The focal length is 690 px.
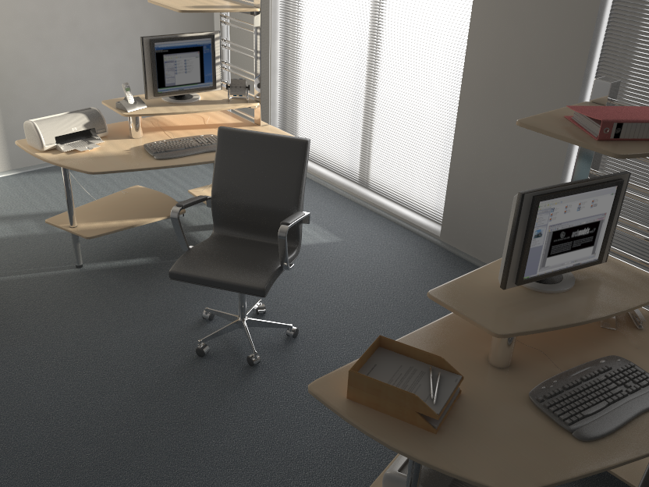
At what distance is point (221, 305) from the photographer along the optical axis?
399 centimetres

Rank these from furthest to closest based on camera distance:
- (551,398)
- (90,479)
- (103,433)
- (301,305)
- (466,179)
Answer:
(466,179) → (301,305) → (103,433) → (90,479) → (551,398)

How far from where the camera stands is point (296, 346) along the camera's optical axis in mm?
3669

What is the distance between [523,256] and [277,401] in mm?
1449

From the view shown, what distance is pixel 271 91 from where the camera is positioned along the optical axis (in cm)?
587

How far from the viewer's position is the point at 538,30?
12.4 feet

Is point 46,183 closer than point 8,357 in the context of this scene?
No

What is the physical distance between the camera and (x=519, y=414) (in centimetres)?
219

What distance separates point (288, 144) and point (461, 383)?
64.3 inches

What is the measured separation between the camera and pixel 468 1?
4146 mm

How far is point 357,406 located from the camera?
2.19 meters

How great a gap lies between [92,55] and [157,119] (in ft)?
4.69

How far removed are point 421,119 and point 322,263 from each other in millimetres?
1198

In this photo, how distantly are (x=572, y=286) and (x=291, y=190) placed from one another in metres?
1.48

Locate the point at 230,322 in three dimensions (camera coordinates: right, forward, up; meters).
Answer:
(-0.52, 3.84, -0.44)

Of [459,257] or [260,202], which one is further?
[459,257]

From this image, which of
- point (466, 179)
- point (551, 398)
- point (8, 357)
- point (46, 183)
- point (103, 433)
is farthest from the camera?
point (46, 183)

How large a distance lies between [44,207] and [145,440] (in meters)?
2.61

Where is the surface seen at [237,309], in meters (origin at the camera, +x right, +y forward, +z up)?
(-0.50, 3.96, -0.38)

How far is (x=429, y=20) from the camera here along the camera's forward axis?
174 inches

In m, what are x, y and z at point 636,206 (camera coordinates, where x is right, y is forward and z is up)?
(1.66, 3.67, 0.20)

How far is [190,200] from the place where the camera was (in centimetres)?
341

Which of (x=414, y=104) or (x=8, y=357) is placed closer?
(x=8, y=357)
